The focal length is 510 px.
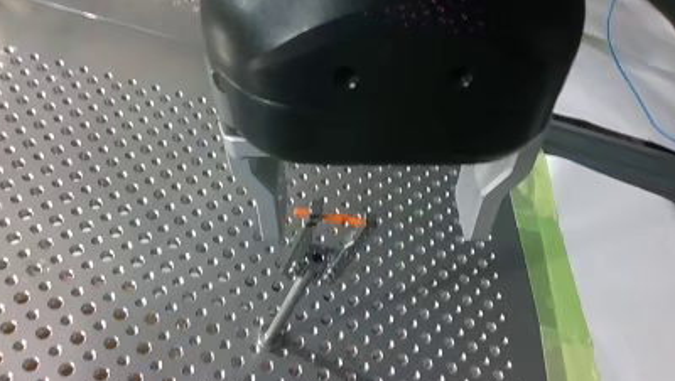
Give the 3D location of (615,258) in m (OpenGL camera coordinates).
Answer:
(0.276, -0.068, -0.510)

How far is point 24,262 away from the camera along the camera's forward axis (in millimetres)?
336

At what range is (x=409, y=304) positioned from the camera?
0.407 metres

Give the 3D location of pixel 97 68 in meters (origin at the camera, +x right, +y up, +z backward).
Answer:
(-0.208, 0.106, -0.448)

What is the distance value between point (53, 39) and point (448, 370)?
16.96 inches

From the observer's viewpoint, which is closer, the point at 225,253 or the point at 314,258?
the point at 314,258

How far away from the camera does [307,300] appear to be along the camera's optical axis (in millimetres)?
382

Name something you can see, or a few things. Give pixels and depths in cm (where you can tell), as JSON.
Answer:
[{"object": "worktop", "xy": [100, 238], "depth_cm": 36.3}, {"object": "orange-tabbed fork clip", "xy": [328, 220]}]

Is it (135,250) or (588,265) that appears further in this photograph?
(588,265)

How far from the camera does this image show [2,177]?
364 mm

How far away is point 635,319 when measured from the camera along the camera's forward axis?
47.2cm

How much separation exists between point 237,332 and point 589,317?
0.312m

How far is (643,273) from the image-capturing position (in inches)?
20.12

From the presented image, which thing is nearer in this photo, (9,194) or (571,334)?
(9,194)

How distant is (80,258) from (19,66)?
0.615 ft

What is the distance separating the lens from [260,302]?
0.370m

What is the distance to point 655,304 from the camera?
0.492 meters

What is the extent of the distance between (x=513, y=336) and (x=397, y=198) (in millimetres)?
152
